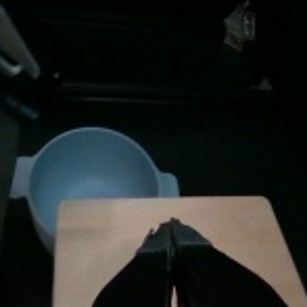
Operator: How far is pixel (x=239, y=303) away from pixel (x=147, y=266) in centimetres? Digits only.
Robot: 3.1
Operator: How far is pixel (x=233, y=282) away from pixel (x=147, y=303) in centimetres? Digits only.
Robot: 2.4
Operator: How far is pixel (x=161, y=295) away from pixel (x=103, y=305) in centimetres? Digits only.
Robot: 1.5
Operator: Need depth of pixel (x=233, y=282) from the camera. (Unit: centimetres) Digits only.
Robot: 8.8
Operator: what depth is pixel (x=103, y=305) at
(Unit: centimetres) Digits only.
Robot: 8.0
